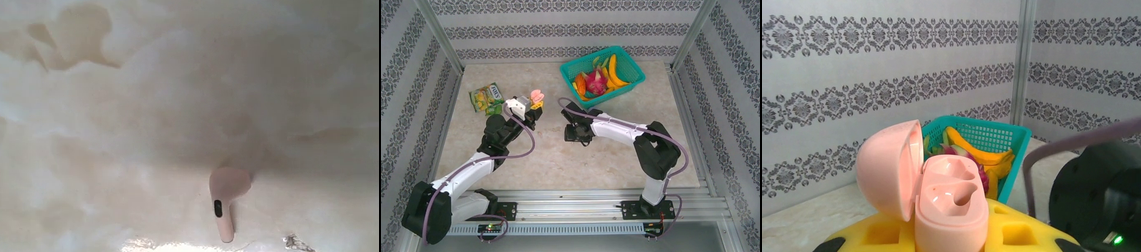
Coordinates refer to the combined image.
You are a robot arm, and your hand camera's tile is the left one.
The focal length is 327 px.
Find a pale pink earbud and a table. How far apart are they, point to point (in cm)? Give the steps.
Pale pink earbud: pixel (225, 197), depth ≈ 13.2 cm
Table: pixel (56, 110), depth ≈ 14.6 cm
Offset across the image ≈ 8.5 cm
Depth offset = 14.6 - 13.2 = 1.4 cm
Distance = √(offset across the image² + depth offset²) = √(8.5² + 1.4²) = 8.6 cm
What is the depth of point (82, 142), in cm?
14.6
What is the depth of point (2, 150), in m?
0.15
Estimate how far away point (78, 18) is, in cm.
13.6
